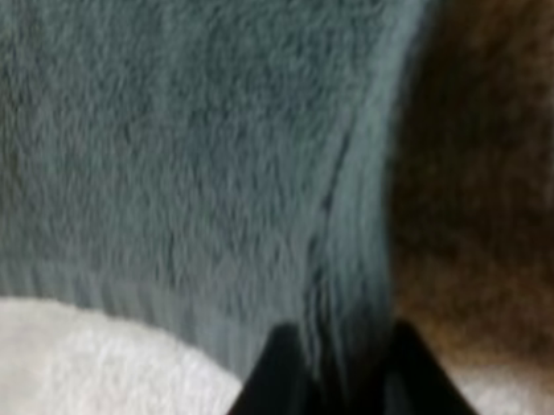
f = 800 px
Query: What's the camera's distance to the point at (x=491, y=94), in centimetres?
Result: around 12.1cm
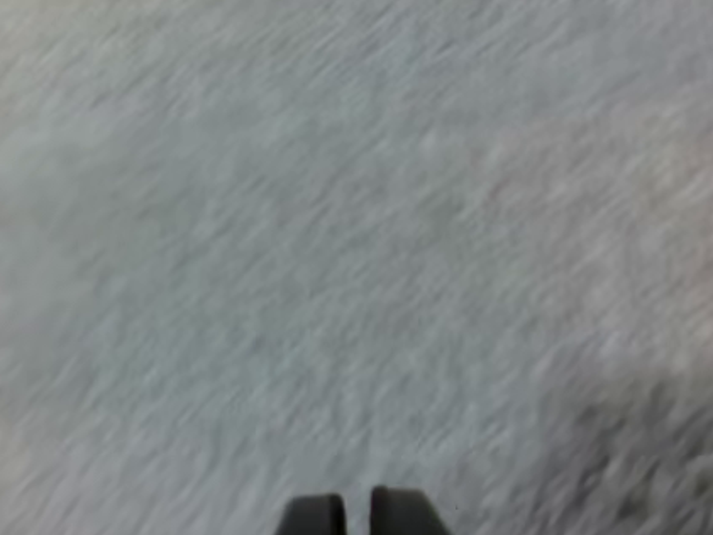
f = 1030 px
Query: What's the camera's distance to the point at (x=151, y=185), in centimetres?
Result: around 27.5cm
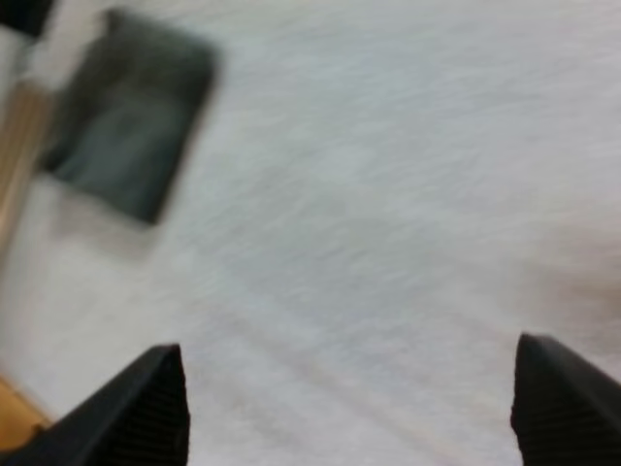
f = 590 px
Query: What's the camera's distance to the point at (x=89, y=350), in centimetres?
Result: around 49.6cm
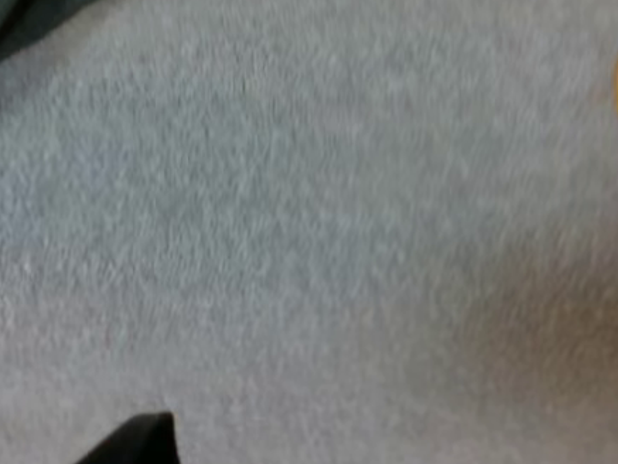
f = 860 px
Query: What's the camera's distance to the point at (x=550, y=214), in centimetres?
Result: around 32.4cm
